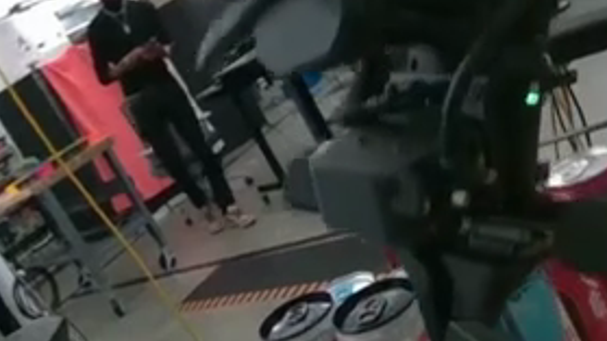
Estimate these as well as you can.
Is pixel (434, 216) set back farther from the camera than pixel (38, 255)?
No.
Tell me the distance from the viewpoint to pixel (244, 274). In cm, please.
380cm.
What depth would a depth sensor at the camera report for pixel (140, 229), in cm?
502cm.
